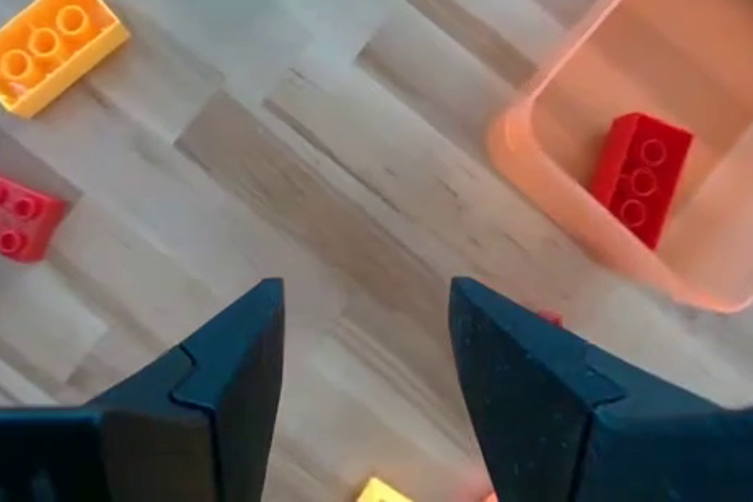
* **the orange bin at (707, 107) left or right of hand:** right
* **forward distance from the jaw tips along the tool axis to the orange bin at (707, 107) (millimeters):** 196
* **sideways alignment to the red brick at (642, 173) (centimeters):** 14.7 to the right
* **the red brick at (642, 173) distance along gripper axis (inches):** 6.2
